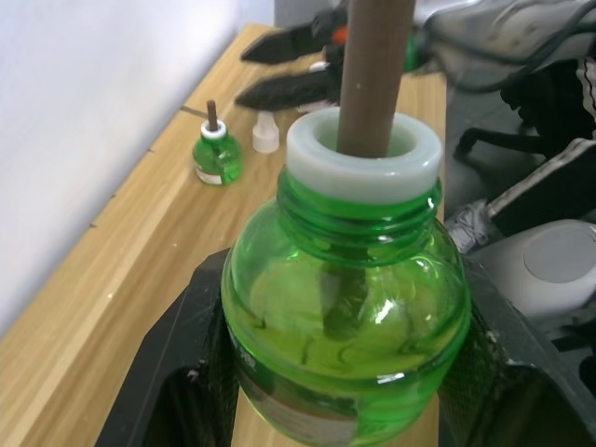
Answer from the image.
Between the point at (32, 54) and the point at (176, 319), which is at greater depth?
The point at (32, 54).
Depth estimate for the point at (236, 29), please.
52.8 cm.
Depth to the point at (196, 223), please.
31.6 cm.
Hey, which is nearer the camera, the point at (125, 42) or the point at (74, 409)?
The point at (74, 409).
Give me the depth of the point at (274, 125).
36.7 cm.
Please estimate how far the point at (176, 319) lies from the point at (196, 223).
25.9 cm.
